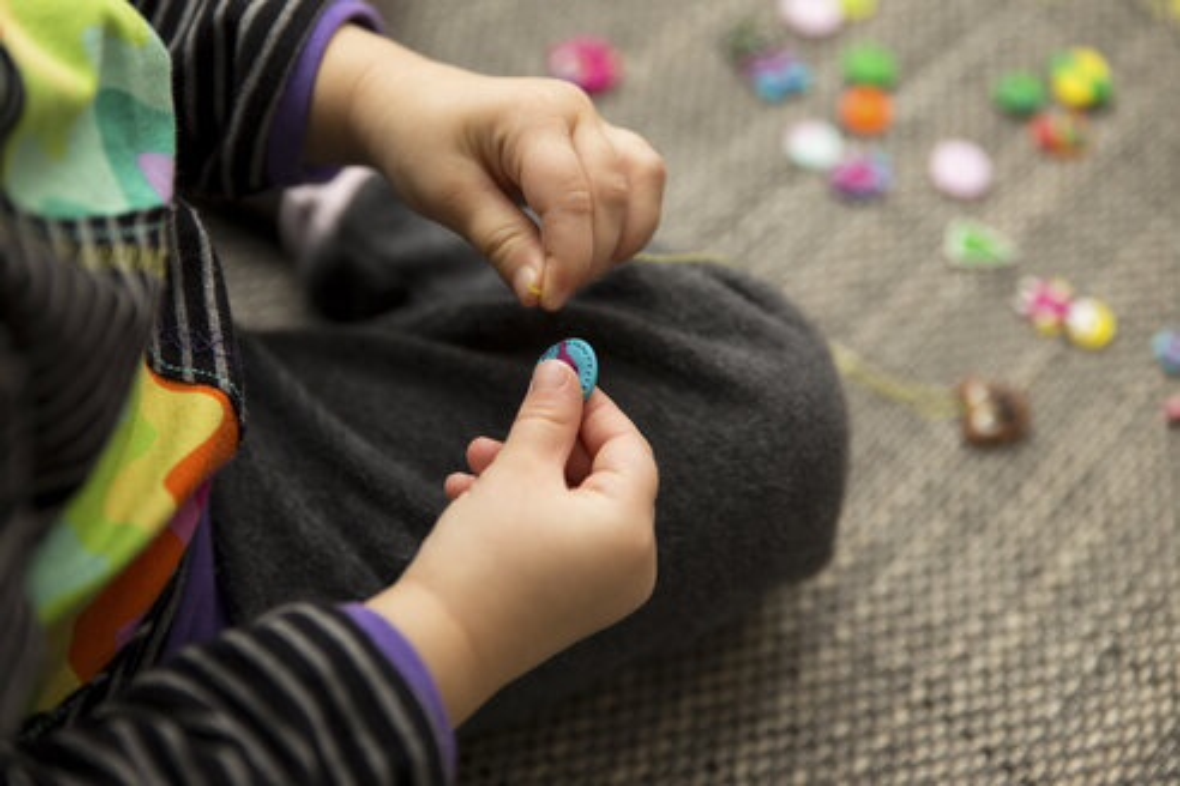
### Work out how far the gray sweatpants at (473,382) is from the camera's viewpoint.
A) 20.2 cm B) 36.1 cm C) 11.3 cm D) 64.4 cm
D)

